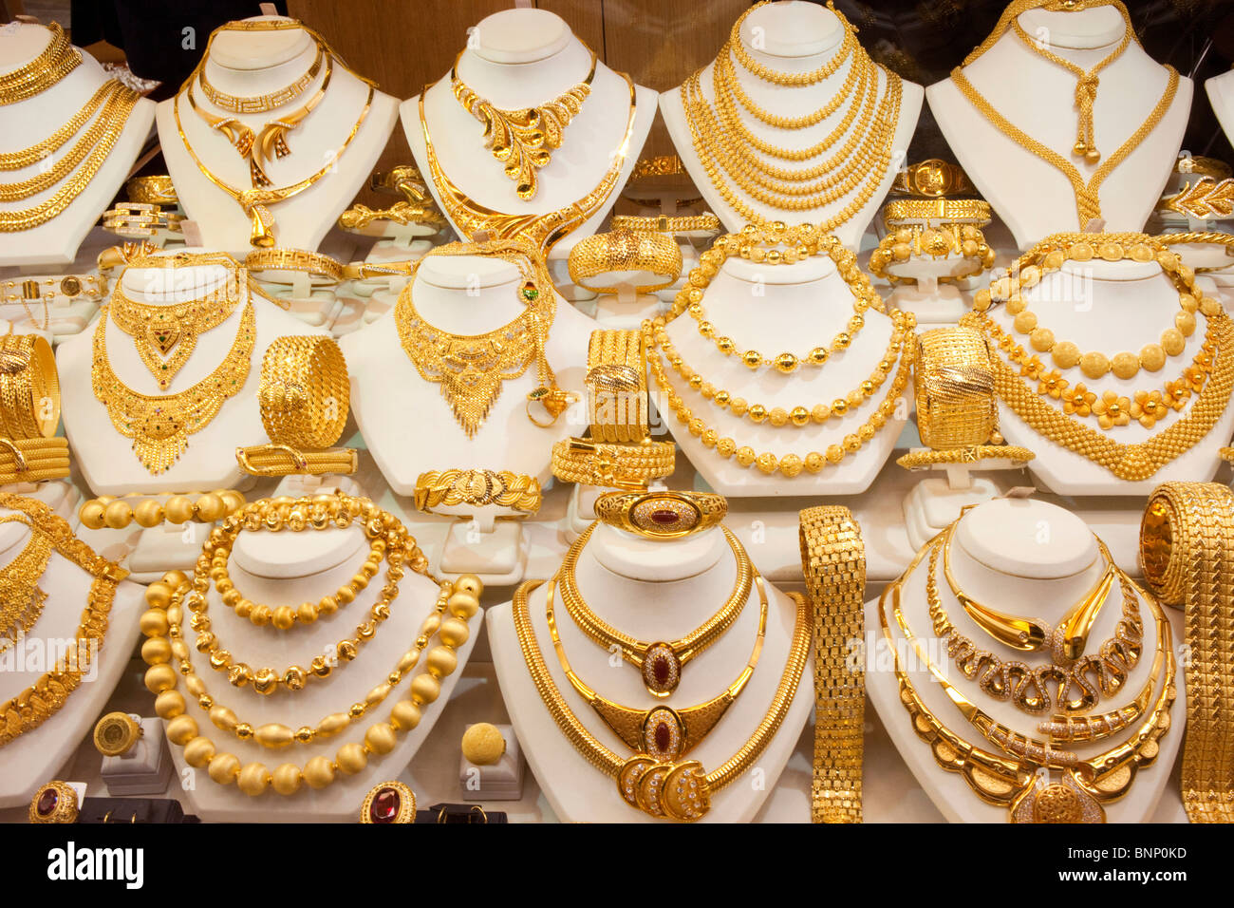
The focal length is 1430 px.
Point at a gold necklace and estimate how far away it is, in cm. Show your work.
Position in the image: (645, 768)
Edge pixels: (546, 707), (765, 747)
Span in the image = √((765 − 546)² + (747 − 707)²) = 223 px
Physical span ≈ 14.2 cm
Distance from the camera = focal length × physical span ÷ span in the image = 1430 × 14.2 ÷ 223 = 91.1 cm
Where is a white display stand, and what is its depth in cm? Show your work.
Position in the image: (1020, 586)
Edge pixels: (994, 501), (1006, 821)
Span in the image = √((1006 − 994)² + (821 − 501)²) = 320 px
Physical span ≈ 20.2 cm
Distance from the camera = focal length × physical span ÷ span in the image = 1430 × 20.2 ÷ 320 = 90.3 cm
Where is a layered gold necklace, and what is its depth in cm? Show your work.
Position in the image: (523, 127)
Edge pixels: (464, 109), (569, 123)
Span in the image = √((569 − 464)² + (123 − 109)²) = 106 px
Physical span ≈ 9.6 cm
Distance from the camera = focal length × physical span ÷ span in the image = 1430 × 9.6 ÷ 106 = 129.5 cm
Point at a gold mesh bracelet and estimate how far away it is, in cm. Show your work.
Position in the image: (837, 658)
Edge pixels: (832, 505), (839, 822)
Span in the image = √((839 − 832)² + (822 − 505)²) = 317 px
Physical span ≈ 20.6 cm
Distance from the camera = focal length × physical span ÷ span in the image = 1430 × 20.6 ÷ 317 = 92.9 cm
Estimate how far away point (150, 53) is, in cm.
132.1
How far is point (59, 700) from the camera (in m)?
0.97
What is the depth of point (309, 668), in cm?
94.1
